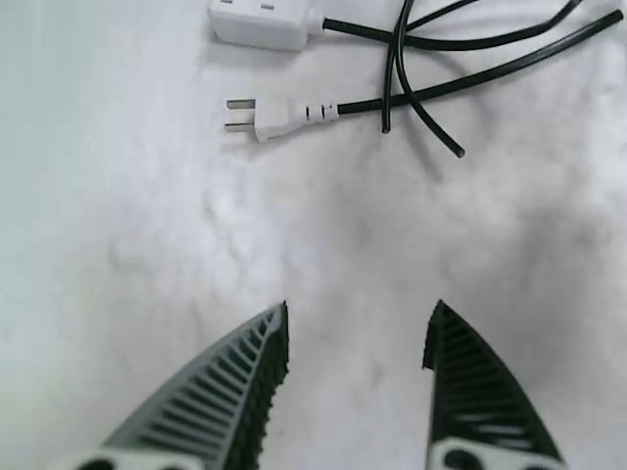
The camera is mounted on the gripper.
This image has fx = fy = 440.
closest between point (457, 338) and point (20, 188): point (457, 338)
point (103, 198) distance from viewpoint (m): 0.222
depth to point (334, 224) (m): 0.191
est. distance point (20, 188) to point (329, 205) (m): 0.169
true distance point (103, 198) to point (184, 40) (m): 0.096
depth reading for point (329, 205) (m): 0.194
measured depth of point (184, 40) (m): 0.242
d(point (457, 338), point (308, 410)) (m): 0.081
